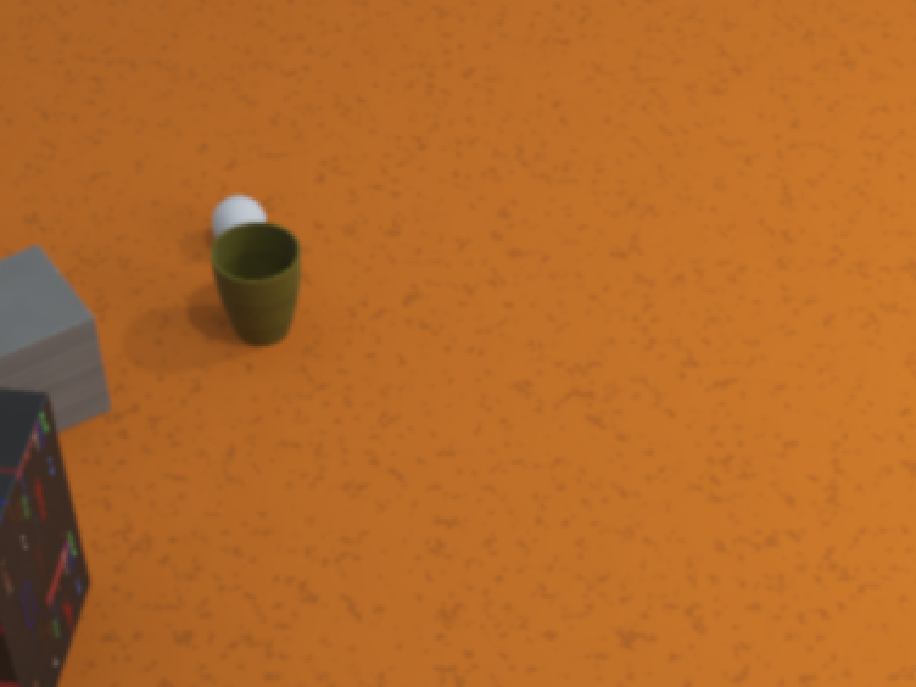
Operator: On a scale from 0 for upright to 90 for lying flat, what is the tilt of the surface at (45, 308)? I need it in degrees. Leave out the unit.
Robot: 90
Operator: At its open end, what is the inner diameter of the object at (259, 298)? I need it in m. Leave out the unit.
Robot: 0.042
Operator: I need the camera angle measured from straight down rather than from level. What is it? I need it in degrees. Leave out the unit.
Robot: 45
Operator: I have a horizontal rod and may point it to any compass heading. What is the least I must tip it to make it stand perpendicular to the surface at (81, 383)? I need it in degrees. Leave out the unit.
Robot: 0
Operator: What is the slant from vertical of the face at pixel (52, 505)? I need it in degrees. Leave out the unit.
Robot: 0
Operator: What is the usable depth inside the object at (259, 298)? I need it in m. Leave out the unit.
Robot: 0.046
